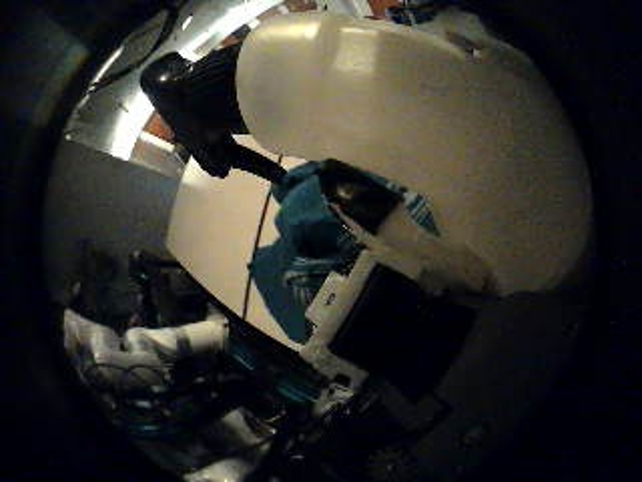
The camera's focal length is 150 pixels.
### Does the spot at (239, 225) or the spot at (215, 219) sit farther from the camera? Answer in a sentence.
The spot at (215, 219) is deeper.

### Depth reading at the spot at (273, 209) in mm? Tell me briefly.
Approximately 324 millimeters.

### How far is the spot at (213, 227) from where the picture was taken in mm? Tell me briefly.
Roughly 450 millimeters from the viewpoint.

### Give an estimate of the distance between the spot at (213, 227) and the spot at (273, 209). (Unit: mm) Tell me briefly.
approx 294 millimeters

### From the viewpoint of this shot, is the spot at (195, 201) under 400 millimeters away? True or false?
False

### Which one is closer up, the spot at (229, 282) or the spot at (297, 266)? Tell me briefly.
The spot at (297, 266), I think.

